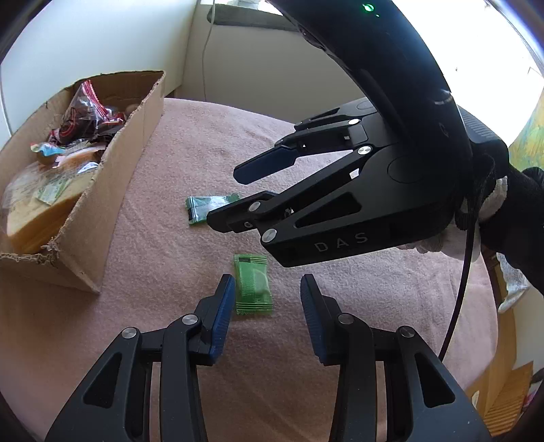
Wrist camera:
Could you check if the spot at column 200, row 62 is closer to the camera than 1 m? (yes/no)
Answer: yes
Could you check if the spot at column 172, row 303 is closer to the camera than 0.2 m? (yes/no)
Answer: yes
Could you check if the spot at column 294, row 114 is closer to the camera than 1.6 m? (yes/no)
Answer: yes
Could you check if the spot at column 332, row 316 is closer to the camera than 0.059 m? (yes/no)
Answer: no
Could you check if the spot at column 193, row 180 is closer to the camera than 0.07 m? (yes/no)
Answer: no
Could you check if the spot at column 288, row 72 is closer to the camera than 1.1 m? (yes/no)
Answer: yes
